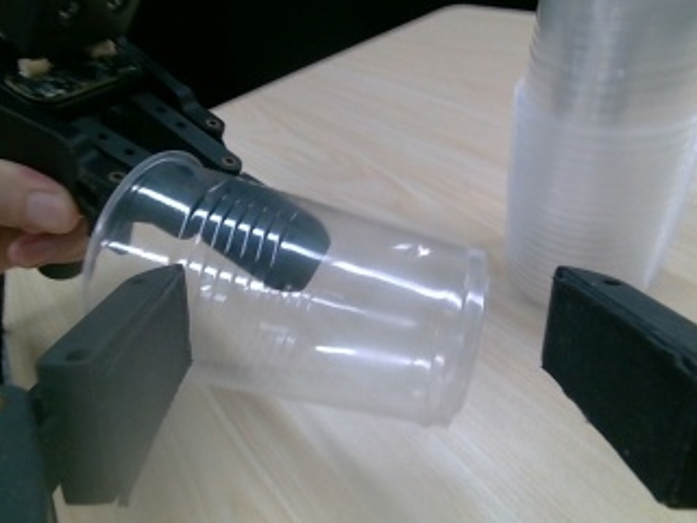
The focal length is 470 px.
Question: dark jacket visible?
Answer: No

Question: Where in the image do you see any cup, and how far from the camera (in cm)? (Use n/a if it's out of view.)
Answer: (x=353, y=317), 12.3 centimeters

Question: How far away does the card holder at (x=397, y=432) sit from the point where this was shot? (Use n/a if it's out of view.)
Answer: n/a

